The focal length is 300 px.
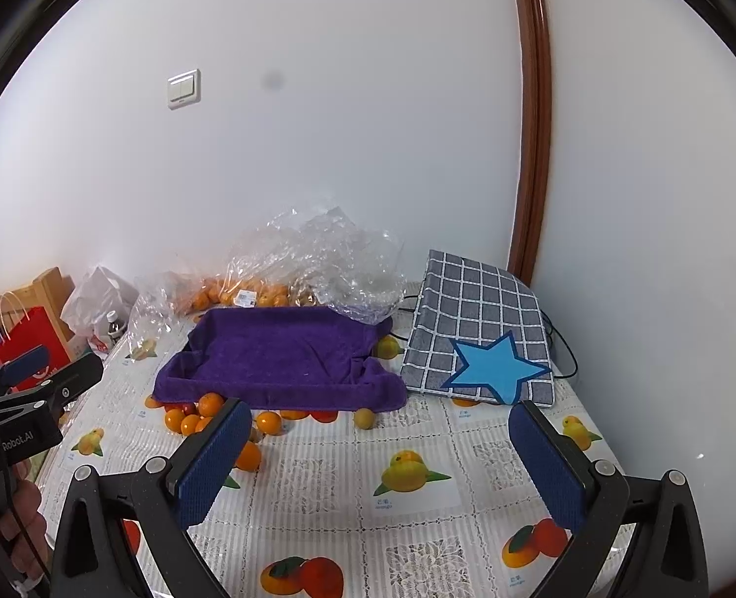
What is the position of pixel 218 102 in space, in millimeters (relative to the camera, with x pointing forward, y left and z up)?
(522, 344, 451)

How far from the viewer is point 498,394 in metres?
0.382

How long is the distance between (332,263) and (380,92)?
392 mm

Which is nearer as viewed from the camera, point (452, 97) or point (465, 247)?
point (452, 97)

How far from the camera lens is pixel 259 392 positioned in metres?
0.388

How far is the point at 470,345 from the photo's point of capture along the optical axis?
0.477m

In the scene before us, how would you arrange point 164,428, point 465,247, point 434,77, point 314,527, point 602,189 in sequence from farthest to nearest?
point 465,247
point 434,77
point 602,189
point 164,428
point 314,527

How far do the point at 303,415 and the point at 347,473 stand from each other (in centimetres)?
11.0

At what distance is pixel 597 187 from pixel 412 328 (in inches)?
17.58

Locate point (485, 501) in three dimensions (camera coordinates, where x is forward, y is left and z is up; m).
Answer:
(0.263, -0.129, -0.223)

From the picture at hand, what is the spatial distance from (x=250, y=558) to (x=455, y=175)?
769 mm

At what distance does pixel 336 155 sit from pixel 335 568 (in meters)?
0.703

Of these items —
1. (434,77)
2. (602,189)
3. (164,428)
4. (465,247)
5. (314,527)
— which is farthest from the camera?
(465,247)

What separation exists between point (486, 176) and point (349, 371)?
53.8cm

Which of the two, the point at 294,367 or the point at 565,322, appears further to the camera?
the point at 565,322

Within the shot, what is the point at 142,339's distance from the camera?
49.5 cm

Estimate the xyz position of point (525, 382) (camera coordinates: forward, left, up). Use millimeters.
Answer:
(393, -232, -121)

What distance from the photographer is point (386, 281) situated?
1.808 ft

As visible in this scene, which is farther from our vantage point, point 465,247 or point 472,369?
point 465,247

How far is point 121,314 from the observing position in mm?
611

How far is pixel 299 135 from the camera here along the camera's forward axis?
58.3 centimetres

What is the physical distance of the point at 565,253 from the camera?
54.7 centimetres

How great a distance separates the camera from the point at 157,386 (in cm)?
39.6
